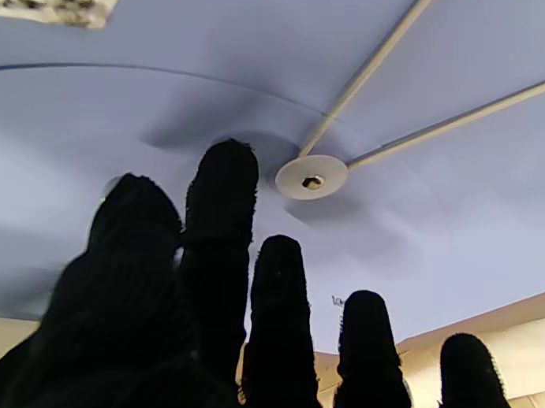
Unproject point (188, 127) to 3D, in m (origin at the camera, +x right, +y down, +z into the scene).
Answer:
(-0.023, -0.021, 0.120)

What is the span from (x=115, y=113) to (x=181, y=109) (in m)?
0.017

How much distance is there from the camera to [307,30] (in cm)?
9.5

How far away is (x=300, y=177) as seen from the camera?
5.42 inches

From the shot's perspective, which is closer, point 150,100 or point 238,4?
point 238,4

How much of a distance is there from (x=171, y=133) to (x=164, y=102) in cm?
1.2

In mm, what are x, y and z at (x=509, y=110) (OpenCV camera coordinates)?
(68, -27, 120)

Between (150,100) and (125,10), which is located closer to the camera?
(125,10)

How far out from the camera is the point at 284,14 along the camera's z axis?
0.091m

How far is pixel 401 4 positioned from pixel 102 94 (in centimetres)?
7.4

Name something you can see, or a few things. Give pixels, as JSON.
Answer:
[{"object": "white string button", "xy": [311, 177]}]

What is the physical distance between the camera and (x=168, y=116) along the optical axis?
0.116 meters

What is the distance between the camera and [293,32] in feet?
0.312

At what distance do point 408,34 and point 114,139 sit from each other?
83 mm

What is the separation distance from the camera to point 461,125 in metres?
0.121

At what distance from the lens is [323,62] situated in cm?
10.2

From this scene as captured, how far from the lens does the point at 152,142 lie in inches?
4.93
